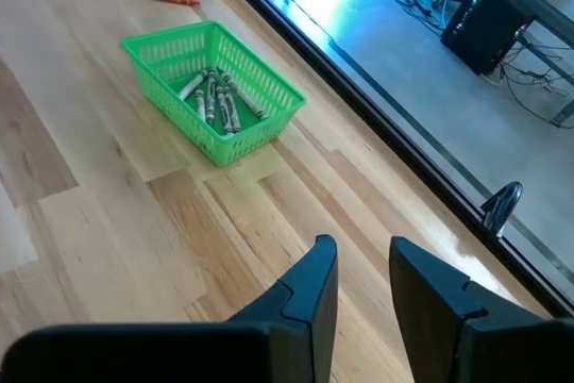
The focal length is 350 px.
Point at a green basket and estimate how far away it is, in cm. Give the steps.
Location: (174, 52)
Endpoints: (160, 31), (268, 139)
Span in pixels = sqrt((268 - 160)^2 + (139 - 31)^2) = 153 px
Physical span: about 15.4 cm
Distance = focal length * physical span / span in pixels = 350 * 15.4 / 153 = 35.2 cm
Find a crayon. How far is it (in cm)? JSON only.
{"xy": [196, 81], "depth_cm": 39.0}
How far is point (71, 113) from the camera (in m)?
0.324
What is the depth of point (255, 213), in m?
0.330
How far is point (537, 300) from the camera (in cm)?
38.5
